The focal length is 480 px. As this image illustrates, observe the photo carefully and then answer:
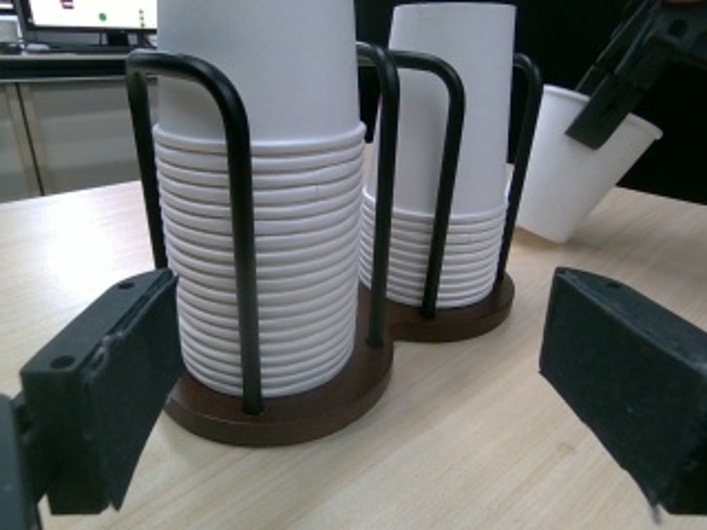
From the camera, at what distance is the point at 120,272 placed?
0.289 metres

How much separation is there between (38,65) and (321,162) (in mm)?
1338

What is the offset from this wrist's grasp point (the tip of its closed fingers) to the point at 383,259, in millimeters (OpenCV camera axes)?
(11, -10, 82)

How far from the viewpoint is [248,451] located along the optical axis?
16.9cm

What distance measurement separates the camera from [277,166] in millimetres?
144

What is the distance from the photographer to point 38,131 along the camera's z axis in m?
1.301

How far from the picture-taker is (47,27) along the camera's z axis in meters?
1.456

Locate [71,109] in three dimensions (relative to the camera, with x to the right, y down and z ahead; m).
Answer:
(-0.831, -0.460, 1.345)

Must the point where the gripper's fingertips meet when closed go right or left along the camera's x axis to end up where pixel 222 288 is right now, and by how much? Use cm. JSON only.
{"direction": "left", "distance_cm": 4.5}

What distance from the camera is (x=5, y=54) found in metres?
1.250

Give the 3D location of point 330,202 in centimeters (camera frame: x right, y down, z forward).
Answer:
(-0.8, -2.1, 15.8)

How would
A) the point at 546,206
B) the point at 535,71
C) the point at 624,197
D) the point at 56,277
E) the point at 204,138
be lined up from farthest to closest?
the point at 624,197
the point at 546,206
the point at 56,277
the point at 535,71
the point at 204,138

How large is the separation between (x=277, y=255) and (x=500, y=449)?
4.27 inches

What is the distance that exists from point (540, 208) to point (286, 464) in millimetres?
258

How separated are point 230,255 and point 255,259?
0.040ft

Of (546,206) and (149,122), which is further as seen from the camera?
(546,206)

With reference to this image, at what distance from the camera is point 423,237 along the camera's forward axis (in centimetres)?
23.0

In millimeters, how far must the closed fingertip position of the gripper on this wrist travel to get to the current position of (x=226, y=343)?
75

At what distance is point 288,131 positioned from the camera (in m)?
0.143

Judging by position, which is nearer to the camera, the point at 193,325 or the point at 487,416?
the point at 193,325

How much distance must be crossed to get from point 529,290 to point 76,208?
0.361m

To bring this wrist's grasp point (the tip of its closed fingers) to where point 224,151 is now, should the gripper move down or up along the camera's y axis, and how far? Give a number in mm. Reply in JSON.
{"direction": "up", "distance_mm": 41}

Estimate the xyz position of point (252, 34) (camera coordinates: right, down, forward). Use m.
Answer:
(-0.028, -0.065, 0.132)

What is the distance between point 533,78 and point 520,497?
188mm

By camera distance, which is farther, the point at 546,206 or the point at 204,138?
the point at 546,206

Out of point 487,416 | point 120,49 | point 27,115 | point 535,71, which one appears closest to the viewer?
point 487,416

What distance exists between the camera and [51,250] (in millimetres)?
311
